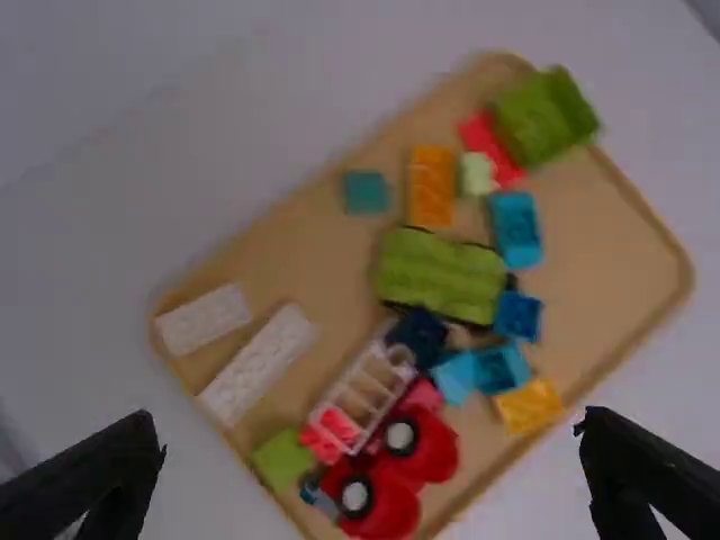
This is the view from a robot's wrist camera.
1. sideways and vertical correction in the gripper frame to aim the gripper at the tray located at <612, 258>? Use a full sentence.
It's 20.7 centimeters to the right and 7.9 centimeters down in the gripper's frame.
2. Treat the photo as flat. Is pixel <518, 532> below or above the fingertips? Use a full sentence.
Pixel <518, 532> appears below the fingertips in the photo.
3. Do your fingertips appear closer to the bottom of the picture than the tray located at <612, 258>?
Yes.
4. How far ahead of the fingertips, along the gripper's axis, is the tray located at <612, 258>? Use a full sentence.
The fingertips would draw level with the tray located at <612, 258> after a forward move of 27.2 centimeters.
